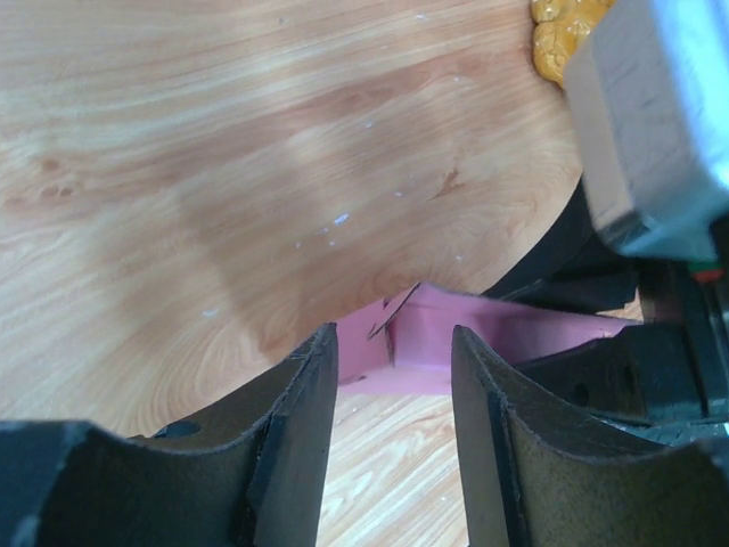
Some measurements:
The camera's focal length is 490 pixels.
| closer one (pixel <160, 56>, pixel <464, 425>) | pixel <464, 425> |
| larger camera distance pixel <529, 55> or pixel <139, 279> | pixel <529, 55> |
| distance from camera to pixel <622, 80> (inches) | 2.9 |
